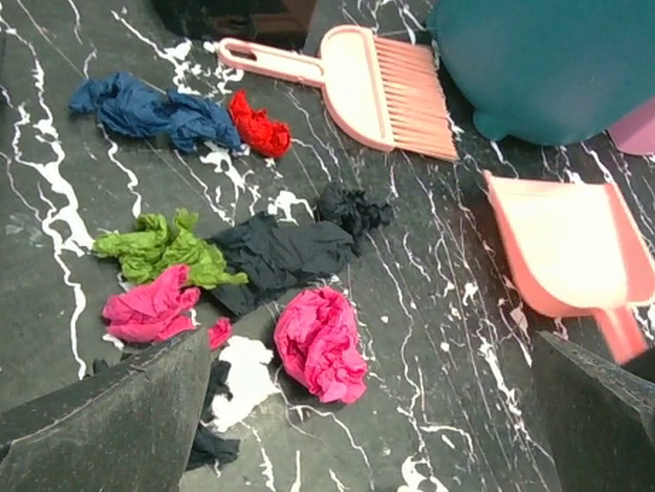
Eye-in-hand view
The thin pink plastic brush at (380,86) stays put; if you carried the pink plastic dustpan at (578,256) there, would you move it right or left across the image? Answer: Left.
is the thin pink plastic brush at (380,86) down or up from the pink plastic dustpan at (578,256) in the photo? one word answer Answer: Up.
